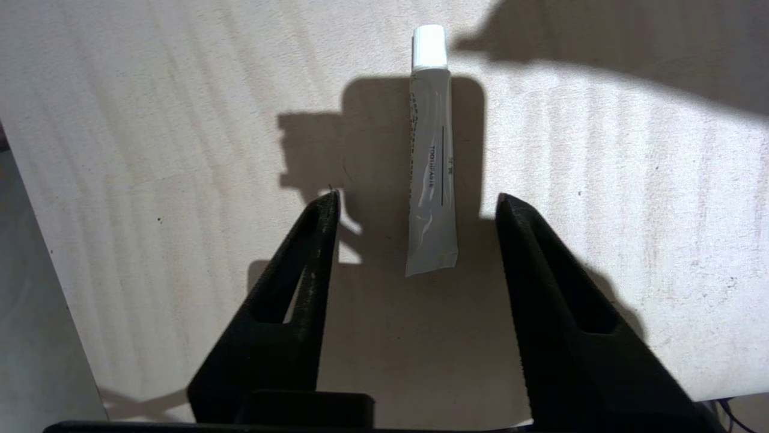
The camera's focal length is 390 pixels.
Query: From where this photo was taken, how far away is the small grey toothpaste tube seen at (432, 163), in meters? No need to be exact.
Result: Around 0.12 meters.
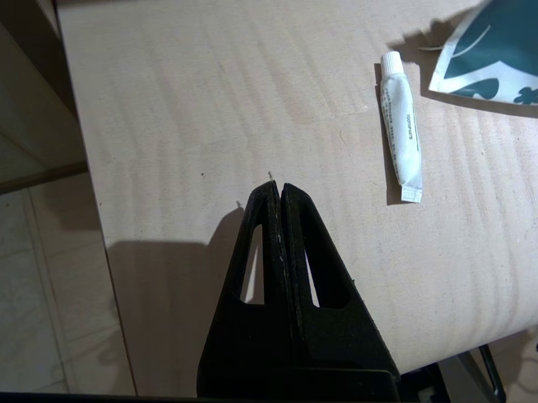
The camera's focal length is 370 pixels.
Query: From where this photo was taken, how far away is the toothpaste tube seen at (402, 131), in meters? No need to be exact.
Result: Around 0.17 meters.
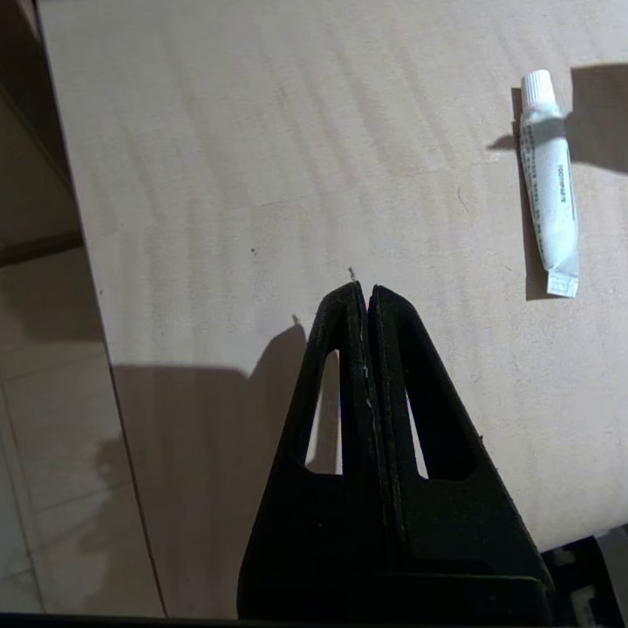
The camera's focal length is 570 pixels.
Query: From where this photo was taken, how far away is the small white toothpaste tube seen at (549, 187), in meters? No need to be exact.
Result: Around 0.18 meters.
